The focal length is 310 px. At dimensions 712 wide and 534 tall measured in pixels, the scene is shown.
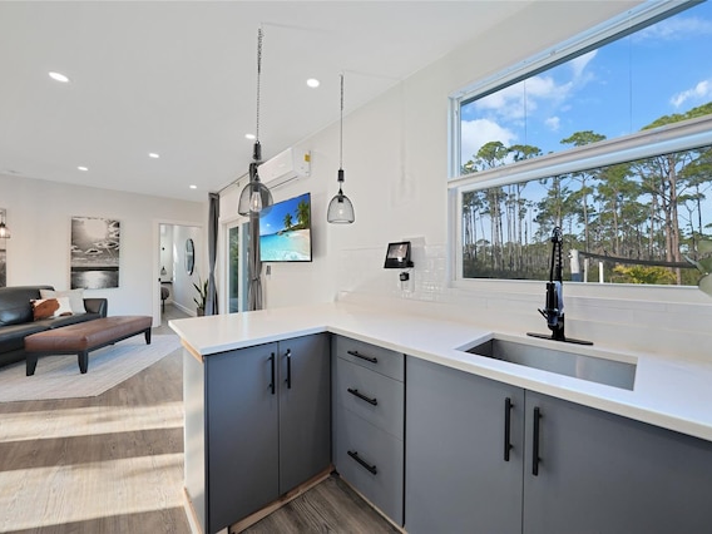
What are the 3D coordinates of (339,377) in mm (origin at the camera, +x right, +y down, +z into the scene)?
(-84, 593, 1640)

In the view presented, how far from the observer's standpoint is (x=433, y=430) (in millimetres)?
1211

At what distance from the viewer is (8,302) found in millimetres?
3963

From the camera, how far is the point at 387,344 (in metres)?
1.34

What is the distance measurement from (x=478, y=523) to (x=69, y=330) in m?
4.42

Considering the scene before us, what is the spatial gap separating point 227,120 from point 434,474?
10.5 ft

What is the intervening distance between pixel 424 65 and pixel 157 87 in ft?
6.61

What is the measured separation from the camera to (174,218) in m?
6.35

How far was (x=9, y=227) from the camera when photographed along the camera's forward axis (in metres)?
4.77

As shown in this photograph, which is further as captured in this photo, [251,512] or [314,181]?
[314,181]

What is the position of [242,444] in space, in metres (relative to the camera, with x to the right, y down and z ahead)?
(-0.50, 0.79, 1.38)

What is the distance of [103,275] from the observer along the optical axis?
18.3 feet

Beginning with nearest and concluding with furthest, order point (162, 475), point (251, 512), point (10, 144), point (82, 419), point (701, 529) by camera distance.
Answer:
point (701, 529) < point (251, 512) < point (162, 475) < point (82, 419) < point (10, 144)

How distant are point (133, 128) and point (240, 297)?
2.84m

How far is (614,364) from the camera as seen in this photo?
1.17m

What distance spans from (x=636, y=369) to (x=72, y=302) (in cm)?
609

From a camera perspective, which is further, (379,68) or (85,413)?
(85,413)

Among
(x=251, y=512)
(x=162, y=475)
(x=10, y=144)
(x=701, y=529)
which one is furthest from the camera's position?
(x=10, y=144)

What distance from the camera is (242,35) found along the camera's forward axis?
6.08ft

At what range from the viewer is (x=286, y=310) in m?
2.26

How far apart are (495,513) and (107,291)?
6.75 meters

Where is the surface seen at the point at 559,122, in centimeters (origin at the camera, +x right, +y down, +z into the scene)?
(106, -75, 154)

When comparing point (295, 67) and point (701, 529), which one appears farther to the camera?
point (295, 67)
